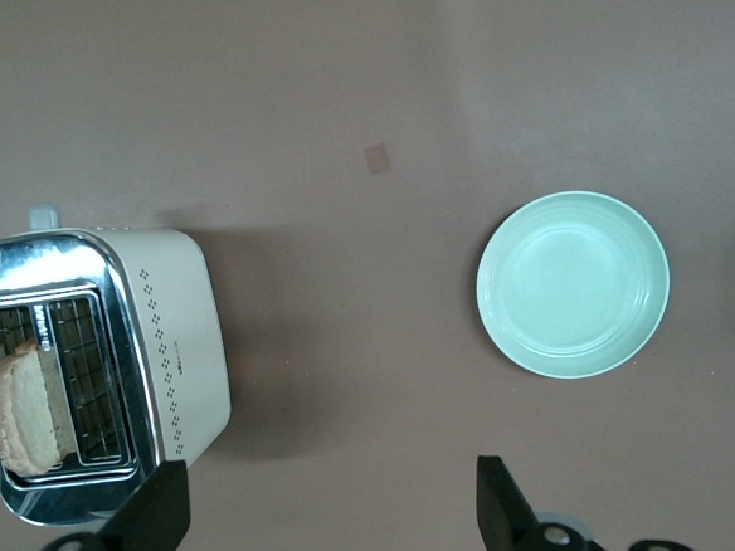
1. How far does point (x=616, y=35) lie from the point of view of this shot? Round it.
20 in.
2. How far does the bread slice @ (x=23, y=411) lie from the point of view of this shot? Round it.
14 in.
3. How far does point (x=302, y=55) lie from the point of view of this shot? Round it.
21 in.
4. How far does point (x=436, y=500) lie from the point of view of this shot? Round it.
22 in.
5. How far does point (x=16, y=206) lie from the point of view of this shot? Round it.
22 in.
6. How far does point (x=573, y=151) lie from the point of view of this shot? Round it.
21 in.
